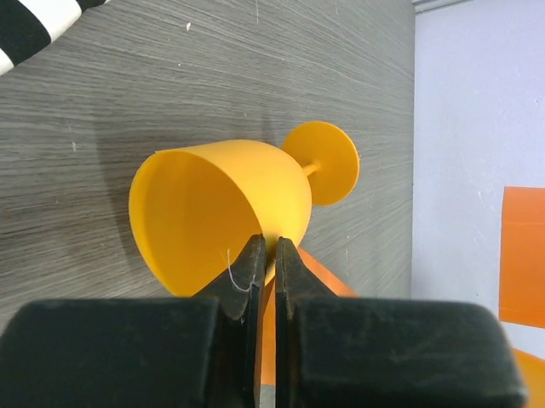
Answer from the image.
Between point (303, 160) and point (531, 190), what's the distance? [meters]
0.160 meters.

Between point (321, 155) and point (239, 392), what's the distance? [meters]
0.232 meters.

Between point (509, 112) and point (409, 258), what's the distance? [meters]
0.365 meters.

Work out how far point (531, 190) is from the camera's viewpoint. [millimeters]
193 millimeters.

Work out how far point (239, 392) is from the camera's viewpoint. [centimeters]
6.6 centimeters.

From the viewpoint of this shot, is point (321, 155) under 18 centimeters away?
No.

